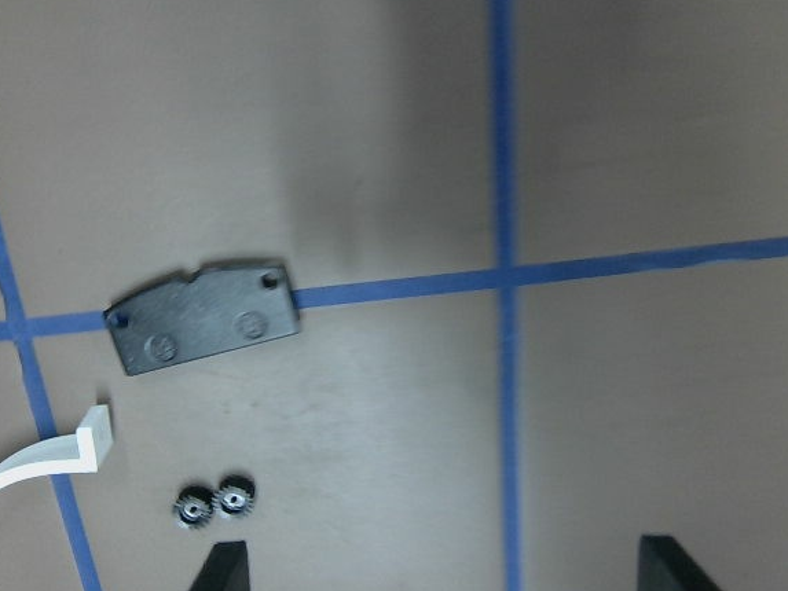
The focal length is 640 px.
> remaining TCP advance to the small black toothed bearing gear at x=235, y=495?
The small black toothed bearing gear at x=235, y=495 is 0.180 meters ahead.
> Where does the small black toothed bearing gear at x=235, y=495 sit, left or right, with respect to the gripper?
Left.
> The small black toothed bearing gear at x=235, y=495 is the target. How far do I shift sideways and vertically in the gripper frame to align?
In the gripper's own frame, pointing the fingers straight at the small black toothed bearing gear at x=235, y=495 calls for a shift of 0.098 meters left and 0.057 meters down.
